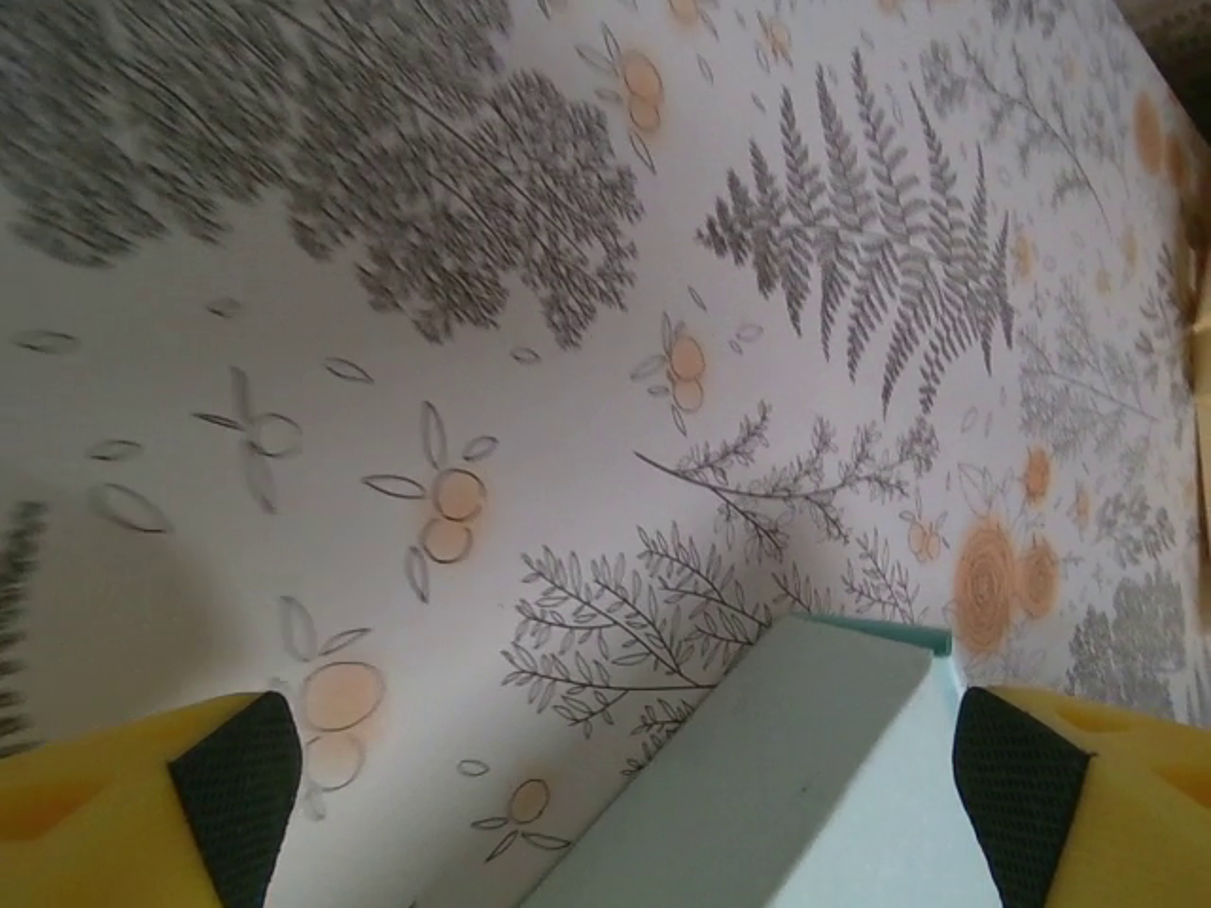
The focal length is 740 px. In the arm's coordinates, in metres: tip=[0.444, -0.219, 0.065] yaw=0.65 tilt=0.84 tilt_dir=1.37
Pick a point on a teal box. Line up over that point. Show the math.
Teal box: at (805, 793)
Going straight down, the gripper lands at: (460, 667)
Offset right in the image ~ 0.049 m
Offset up in the image ~ -0.025 m
Image right, in the arm's axes = (cos(yaw), sin(yaw)) = (cos(0.65), sin(0.65)) = (0.796, 0.605)
Image up, in the arm's axes = (-sin(yaw), cos(yaw)) = (-0.605, 0.796)
Move = offset right * image right + offset up * image up = 0.049 * (0.796, 0.605) + (-0.025) * (-0.605, 0.796) = (0.054, 0.010) m
New position = tip + move = (0.444, -0.219) + (0.054, 0.010) = (0.498, -0.209) m
Distance to move = sqrt(0.054**2 + 0.010**2) = 0.055 m
Lined up already (within 0.02 m)? 0.055 >= 0.02, so no
